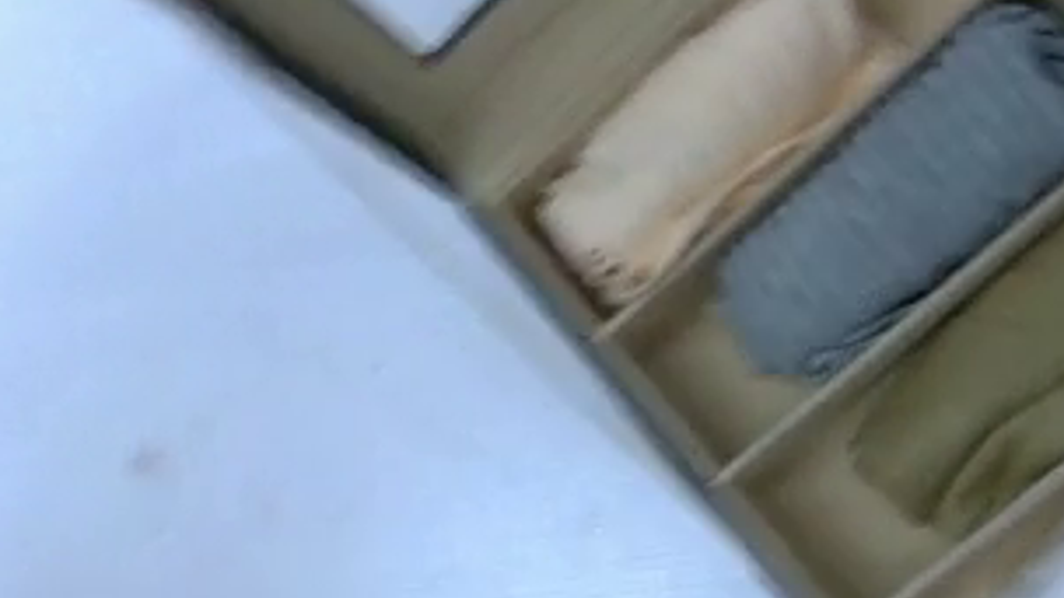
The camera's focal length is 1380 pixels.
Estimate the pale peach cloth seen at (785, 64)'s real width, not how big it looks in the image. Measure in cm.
4.5 cm
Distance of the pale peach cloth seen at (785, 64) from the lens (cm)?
41.0 cm
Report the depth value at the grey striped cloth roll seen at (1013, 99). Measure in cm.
36.8 cm
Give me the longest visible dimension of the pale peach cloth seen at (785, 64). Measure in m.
0.113 m
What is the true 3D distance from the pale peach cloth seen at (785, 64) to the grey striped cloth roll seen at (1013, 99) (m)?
0.068 m
